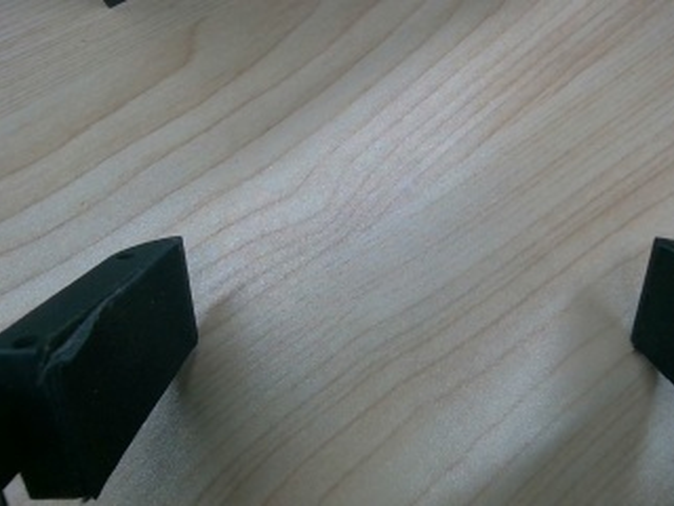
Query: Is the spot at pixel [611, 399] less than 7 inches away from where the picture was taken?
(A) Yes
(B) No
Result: A
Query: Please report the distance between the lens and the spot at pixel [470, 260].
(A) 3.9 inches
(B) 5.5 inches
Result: B
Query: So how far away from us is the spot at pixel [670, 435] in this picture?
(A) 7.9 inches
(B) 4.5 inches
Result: B
